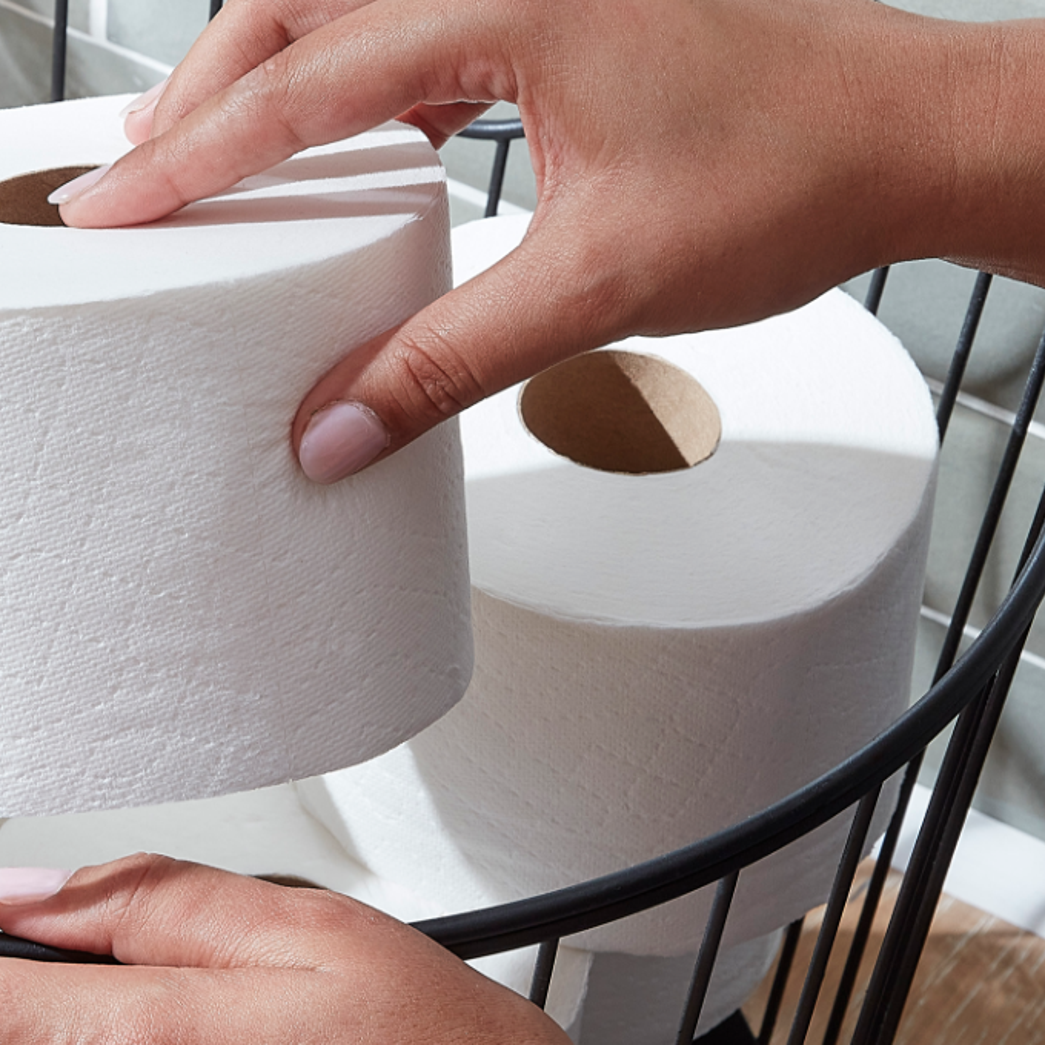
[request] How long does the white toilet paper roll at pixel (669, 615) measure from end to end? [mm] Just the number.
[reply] 132
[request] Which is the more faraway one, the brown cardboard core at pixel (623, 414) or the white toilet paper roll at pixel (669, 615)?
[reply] brown cardboard core
